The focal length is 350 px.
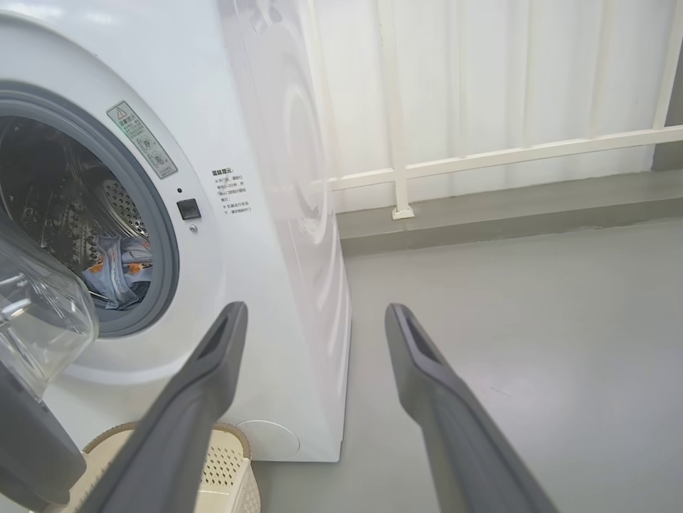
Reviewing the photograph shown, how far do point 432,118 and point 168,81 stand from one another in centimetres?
110.7

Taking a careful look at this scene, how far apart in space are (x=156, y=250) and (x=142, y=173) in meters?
0.091

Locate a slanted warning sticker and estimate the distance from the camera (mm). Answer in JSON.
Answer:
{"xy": [143, 139], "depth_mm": 351}

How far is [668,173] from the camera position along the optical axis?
1.323 m

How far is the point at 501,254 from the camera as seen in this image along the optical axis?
3.748 feet

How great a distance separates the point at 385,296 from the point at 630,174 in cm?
106.0

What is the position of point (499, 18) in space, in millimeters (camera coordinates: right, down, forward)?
(466, -709, 1135)

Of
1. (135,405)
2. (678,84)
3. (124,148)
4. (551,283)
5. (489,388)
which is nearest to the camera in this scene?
(124,148)

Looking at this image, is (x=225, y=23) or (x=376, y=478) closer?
(x=225, y=23)

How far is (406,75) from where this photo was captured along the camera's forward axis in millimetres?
1219

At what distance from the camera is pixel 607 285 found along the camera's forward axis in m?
0.925

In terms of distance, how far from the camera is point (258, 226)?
36.8 cm

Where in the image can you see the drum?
(65, 192)

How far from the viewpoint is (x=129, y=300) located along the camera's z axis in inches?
20.56

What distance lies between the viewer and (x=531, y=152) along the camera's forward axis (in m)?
1.252

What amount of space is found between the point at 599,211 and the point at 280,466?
3.912 feet

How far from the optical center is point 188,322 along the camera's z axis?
0.460 meters

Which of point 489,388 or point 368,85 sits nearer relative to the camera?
point 489,388

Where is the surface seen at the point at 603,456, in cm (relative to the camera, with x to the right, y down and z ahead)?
(40.0, 30.5, 54.0)
